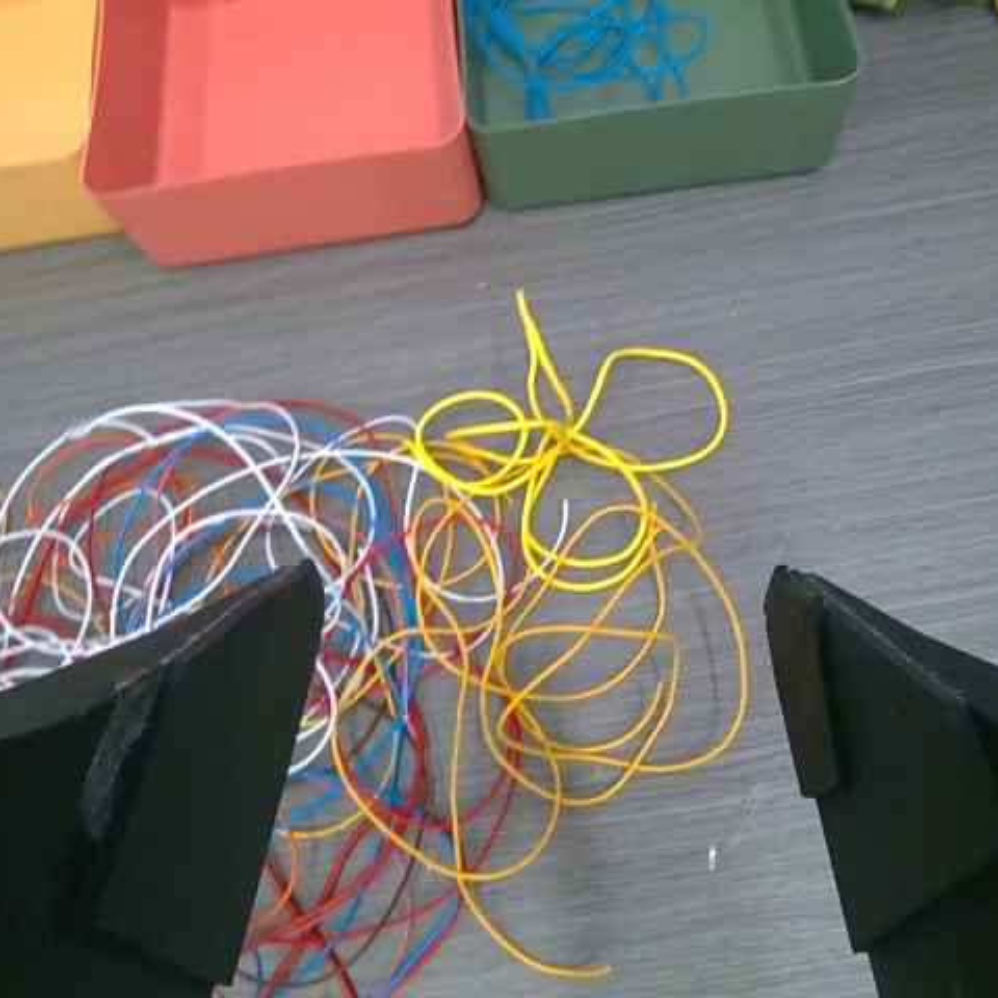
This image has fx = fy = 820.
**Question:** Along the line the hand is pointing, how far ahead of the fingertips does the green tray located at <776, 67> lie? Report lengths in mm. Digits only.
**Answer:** 378

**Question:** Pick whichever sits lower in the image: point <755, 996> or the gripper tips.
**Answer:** point <755, 996>

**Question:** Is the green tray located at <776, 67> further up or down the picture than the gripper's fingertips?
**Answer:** up

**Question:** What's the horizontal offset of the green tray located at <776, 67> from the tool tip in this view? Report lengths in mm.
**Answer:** 118 right

